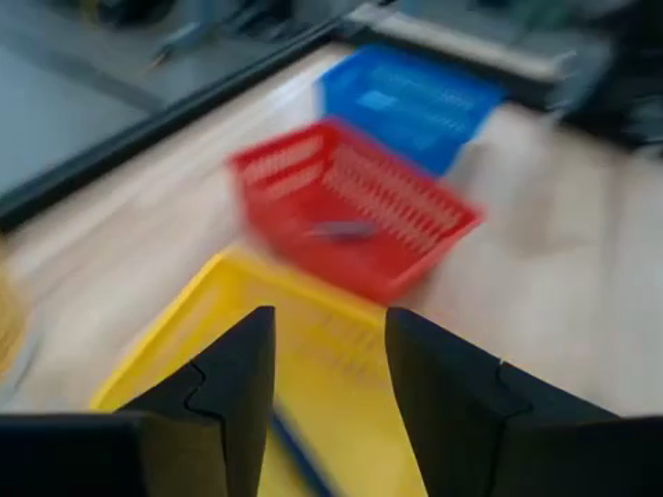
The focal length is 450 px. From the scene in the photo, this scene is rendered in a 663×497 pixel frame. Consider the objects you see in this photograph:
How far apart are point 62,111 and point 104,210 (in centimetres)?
192.3

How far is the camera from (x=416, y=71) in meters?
0.484

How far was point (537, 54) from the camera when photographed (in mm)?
689

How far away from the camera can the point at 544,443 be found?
5.1 cm

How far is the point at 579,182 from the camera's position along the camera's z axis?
18.70 inches

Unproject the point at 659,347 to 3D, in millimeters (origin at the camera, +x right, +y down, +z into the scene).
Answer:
(229, 70, 332)

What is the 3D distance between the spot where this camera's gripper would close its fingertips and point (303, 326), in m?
0.146

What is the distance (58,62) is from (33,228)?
238.8cm

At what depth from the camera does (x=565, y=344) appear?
31.9 centimetres

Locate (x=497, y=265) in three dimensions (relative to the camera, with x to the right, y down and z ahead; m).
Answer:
(0.130, 0.014, 0.366)

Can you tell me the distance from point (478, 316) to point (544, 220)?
0.488ft

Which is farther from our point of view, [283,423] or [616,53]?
[616,53]

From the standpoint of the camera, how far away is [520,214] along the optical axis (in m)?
0.419

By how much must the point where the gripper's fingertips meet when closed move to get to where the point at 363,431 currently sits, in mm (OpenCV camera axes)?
(17, 80, 136)

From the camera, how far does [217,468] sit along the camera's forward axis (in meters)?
0.057

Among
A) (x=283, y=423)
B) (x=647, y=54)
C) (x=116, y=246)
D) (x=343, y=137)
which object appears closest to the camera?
(x=283, y=423)

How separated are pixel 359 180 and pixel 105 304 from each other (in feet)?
0.709

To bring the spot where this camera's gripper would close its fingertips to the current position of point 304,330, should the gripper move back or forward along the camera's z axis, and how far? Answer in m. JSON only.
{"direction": "forward", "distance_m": 0.144}

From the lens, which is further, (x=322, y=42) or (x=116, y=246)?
(x=322, y=42)

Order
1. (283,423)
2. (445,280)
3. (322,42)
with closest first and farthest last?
(283,423)
(445,280)
(322,42)

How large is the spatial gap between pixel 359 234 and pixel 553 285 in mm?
155

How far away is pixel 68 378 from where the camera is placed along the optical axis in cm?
23.8

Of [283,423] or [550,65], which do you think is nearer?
[283,423]

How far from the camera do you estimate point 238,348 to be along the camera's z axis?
0.080m

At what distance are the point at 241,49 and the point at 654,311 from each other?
2.682 meters

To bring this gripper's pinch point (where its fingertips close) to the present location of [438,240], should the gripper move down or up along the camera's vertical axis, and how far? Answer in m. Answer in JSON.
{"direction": "up", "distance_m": 0.026}

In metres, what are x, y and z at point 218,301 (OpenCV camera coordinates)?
(-0.065, 0.031, 0.253)
